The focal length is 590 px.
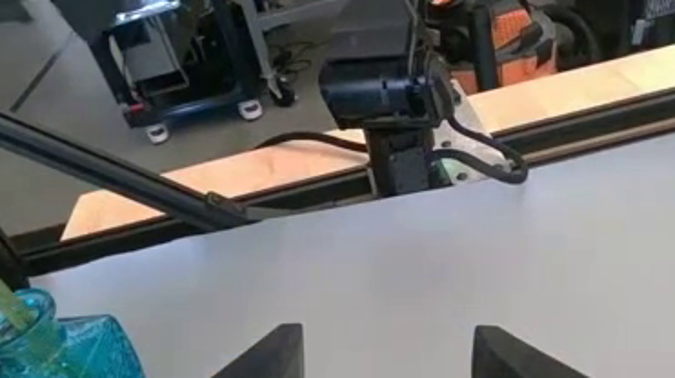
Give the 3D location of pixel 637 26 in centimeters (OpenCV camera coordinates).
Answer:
(96.3, -51.9, 193.0)

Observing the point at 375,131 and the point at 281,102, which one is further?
the point at 281,102

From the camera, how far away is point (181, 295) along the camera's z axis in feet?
1.53

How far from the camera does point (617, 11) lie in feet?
6.38

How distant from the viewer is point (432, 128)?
475 millimetres

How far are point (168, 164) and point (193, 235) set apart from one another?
2.02 metres

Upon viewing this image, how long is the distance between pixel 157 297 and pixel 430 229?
227 mm

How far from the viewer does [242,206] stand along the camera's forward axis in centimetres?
51.1

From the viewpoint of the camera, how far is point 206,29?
2.69 meters

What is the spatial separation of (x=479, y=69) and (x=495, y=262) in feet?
4.31

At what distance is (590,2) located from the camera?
6.916ft

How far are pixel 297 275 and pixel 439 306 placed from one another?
11.5 cm

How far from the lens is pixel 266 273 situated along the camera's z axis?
18.31 inches

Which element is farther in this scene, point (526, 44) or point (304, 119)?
point (304, 119)

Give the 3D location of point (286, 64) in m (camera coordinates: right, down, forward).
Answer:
(-0.247, -0.597, 2.919)

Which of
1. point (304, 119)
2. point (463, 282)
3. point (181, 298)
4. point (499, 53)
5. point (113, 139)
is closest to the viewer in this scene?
point (463, 282)

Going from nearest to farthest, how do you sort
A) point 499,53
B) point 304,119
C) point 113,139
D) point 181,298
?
point 181,298 → point 499,53 → point 304,119 → point 113,139

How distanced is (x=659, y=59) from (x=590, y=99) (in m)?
0.11

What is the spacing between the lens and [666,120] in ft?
1.71

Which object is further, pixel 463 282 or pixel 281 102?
pixel 281 102

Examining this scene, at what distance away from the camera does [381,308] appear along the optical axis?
0.42 metres

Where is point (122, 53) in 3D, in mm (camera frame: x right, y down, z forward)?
(-959, -599, 2685)

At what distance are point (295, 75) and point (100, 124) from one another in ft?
3.27
